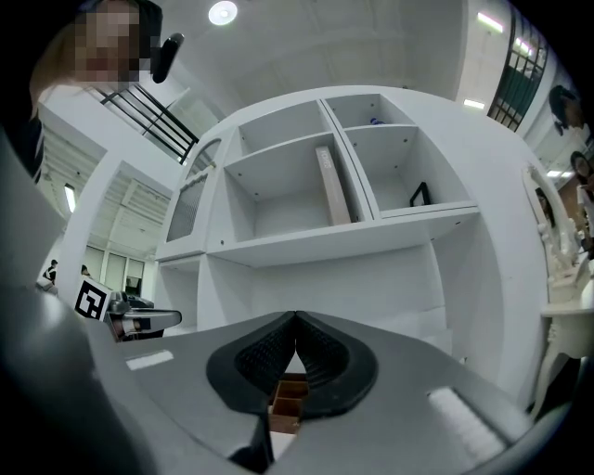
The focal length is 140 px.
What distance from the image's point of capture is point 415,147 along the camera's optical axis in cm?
35.4

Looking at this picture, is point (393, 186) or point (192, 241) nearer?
point (192, 241)

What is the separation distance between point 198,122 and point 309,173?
393.2 centimetres

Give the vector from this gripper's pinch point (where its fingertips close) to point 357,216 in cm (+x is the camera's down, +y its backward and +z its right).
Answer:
(-10.4, -20.5, 14.9)

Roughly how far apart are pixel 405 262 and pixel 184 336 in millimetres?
571

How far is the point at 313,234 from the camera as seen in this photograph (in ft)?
0.912

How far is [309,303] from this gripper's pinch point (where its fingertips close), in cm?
40.3

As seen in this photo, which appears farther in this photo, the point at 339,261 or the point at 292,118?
the point at 292,118

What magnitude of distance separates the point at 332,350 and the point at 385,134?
1.844 feet

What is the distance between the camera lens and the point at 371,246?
1.226 feet

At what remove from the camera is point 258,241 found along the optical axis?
0.305 meters

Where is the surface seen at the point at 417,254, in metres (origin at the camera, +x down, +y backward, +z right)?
(0.058, -0.411, 0.430)

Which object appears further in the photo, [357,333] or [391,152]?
[391,152]

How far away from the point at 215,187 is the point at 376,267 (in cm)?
60.0

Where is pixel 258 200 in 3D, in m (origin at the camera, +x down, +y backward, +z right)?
(-0.182, -0.652, -0.187)

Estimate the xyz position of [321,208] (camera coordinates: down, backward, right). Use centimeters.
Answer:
(-12.3, -55.9, 10.0)

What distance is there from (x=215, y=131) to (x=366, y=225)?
8.493 ft

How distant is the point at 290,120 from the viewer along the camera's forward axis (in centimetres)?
55.8

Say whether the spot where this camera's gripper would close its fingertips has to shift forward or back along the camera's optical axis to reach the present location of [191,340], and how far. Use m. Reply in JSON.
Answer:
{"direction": "back", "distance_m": 0.054}

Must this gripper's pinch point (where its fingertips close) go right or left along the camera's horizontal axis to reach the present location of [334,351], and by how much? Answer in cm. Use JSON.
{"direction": "right", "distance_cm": 2.8}

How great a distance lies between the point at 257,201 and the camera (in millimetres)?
658

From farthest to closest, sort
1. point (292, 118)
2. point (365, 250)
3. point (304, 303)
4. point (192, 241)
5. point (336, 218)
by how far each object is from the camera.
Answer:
point (292, 118), point (304, 303), point (365, 250), point (192, 241), point (336, 218)

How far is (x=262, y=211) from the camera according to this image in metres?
0.635

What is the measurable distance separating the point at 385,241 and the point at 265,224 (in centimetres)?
46.5

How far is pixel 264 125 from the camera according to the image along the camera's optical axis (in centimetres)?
57.3

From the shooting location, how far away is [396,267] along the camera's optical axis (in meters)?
0.421

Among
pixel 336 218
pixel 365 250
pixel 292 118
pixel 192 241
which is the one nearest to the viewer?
pixel 336 218
